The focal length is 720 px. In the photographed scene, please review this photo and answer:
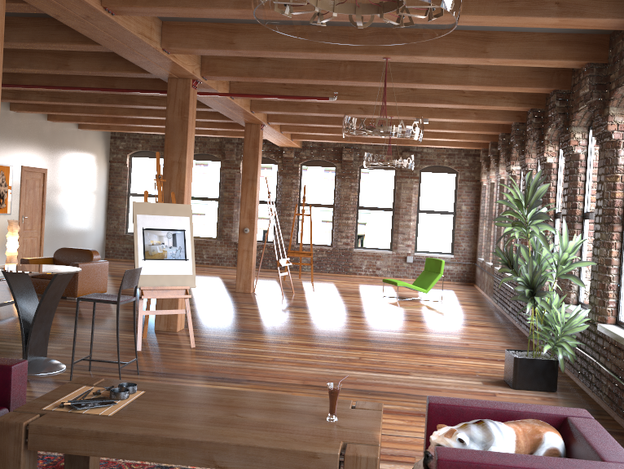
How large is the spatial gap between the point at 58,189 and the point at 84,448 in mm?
13494

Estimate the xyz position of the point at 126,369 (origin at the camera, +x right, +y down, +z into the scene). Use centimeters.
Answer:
(-173, 126, 678)

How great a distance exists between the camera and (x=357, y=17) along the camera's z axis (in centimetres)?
293

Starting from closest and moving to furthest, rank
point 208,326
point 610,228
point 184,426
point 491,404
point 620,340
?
point 184,426 < point 491,404 < point 620,340 < point 610,228 < point 208,326

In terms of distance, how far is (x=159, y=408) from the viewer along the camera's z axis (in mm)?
3631

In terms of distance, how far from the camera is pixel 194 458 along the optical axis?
318cm

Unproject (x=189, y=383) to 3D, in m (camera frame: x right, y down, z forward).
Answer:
(-1.08, 1.31, 6.36)

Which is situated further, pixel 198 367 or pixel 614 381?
pixel 198 367

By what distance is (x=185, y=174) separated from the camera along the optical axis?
345 inches

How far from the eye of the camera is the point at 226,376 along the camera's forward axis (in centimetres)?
671

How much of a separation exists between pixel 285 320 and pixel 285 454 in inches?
282

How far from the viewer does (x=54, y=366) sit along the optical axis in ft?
21.4

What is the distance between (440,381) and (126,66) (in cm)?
525

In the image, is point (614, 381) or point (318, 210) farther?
point (318, 210)

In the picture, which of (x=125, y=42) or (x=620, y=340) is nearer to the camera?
(x=620, y=340)

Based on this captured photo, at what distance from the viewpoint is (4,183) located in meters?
13.6

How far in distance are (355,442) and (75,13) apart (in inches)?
173

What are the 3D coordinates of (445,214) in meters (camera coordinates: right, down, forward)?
(3.26, -0.50, 17.65)

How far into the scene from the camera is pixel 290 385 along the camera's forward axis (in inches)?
256

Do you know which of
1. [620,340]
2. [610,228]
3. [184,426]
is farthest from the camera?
[610,228]

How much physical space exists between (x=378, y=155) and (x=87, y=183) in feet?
29.1

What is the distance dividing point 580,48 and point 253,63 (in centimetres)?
373

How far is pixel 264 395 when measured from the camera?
13.1 feet
